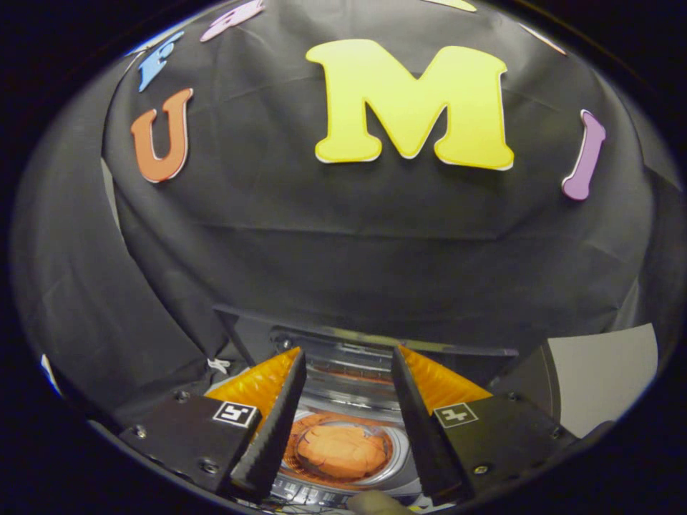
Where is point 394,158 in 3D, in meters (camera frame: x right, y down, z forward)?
(0.090, -0.205, 0.372)

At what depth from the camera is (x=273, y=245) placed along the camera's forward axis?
559 millimetres

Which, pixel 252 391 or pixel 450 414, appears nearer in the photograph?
pixel 450 414

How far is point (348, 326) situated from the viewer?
0.724m

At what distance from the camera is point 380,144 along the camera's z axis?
0.355m

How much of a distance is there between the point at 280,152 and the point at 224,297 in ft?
2.040

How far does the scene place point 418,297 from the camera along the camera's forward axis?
1.933 feet

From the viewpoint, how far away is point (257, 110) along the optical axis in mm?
343

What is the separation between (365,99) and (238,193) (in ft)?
1.175

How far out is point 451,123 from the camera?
0.297m

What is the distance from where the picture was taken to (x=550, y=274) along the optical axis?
1.493 ft

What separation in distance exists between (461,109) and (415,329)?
69.4 centimetres

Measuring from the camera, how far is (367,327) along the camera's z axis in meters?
0.712

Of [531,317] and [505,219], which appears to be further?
[531,317]

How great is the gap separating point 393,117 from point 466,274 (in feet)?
1.436

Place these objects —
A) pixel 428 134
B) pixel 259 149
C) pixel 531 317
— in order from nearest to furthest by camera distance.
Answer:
pixel 428 134 < pixel 259 149 < pixel 531 317

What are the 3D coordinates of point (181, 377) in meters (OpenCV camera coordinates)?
(-0.873, 0.718, 0.813)

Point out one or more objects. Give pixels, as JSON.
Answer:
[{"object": "grey panel", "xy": [598, 378]}, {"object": "raised lid", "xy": [362, 337]}, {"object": "washing machine", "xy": [348, 371]}]
